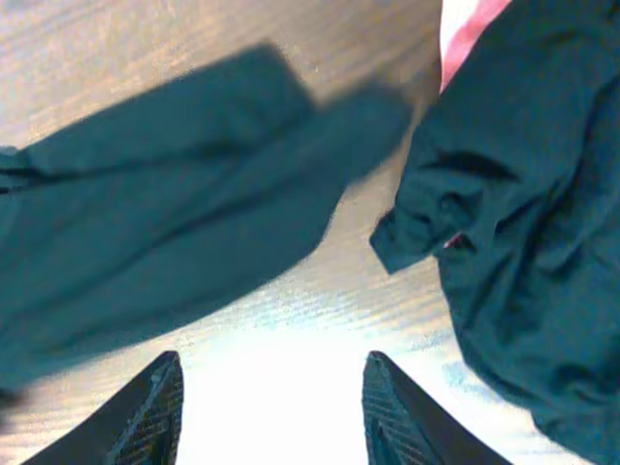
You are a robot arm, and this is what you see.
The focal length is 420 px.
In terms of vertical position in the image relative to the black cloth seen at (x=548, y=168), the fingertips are further down.
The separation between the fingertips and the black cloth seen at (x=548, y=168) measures 10 inches.
